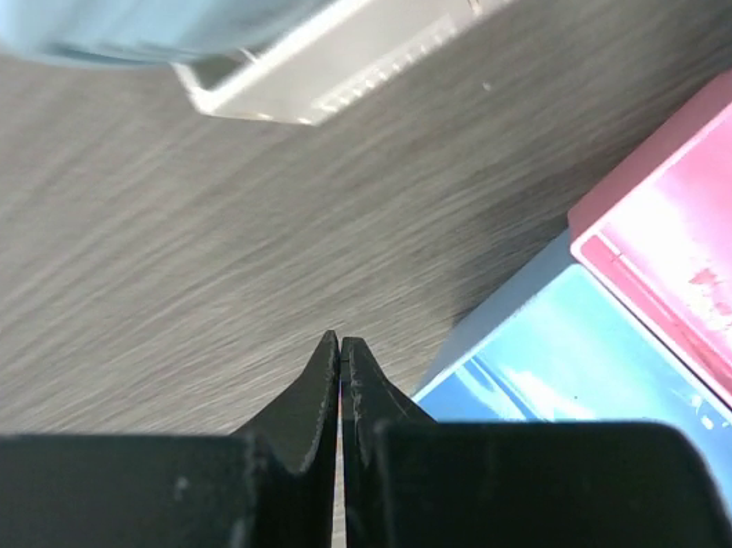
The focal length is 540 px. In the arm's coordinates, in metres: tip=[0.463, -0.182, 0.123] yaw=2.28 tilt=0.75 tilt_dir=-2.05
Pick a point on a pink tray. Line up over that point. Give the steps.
Pink tray: pixel (688, 232)
Going straight down, the gripper lands at: (420, 276)
Error right in the picture ≈ 0.104 m
Error up in the picture ≈ 0.025 m
Picture right, in the arm's axes = (cos(yaw), sin(yaw)) = (cos(2.28), sin(2.28)) = (-0.651, 0.759)
Picture up, in the arm's axes = (-sin(yaw), cos(yaw)) = (-0.759, -0.651)
Move = error right × picture right + error up × picture up = 0.104 × (-0.651, 0.759) + 0.025 × (-0.759, -0.651) = (-0.087, 0.063) m
Target = tip + move = (0.463, -0.182) + (-0.087, 0.063) = (0.376, -0.119) m
Distance to move = √((-0.087)² + 0.063²) = 0.107 m
Lined up before the move (within 0.02 m)? 0.107 ≥ 0.02, so no
